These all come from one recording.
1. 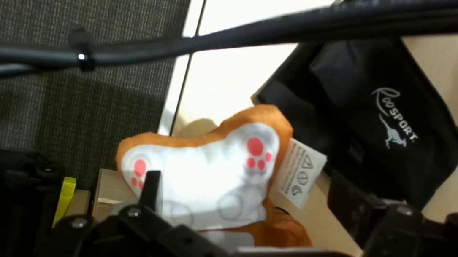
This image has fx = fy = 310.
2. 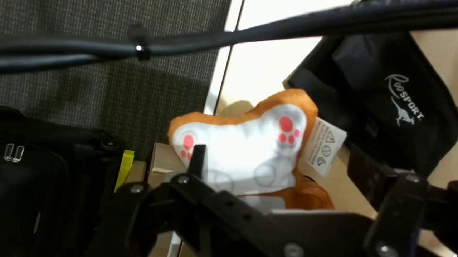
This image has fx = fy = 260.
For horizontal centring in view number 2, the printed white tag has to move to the left.
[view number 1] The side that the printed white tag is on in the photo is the right.
